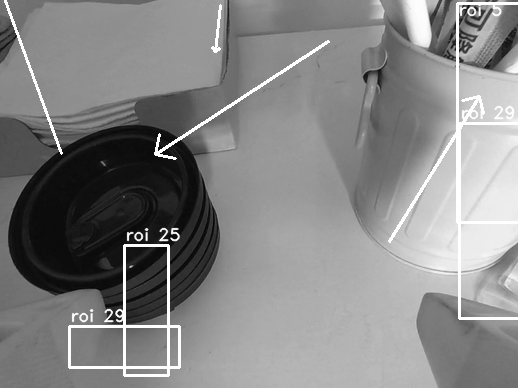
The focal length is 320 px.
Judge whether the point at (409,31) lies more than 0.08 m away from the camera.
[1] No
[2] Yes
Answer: 2
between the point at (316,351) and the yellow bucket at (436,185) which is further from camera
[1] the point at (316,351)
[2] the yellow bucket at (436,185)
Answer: 1
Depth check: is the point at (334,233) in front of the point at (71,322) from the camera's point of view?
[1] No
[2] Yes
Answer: 1
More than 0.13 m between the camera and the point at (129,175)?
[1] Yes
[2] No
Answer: 1
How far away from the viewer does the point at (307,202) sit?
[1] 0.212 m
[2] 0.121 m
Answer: 1
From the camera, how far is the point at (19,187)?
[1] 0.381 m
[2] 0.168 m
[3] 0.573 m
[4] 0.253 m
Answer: 4
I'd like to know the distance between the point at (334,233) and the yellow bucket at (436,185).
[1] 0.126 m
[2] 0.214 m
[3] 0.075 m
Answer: 3
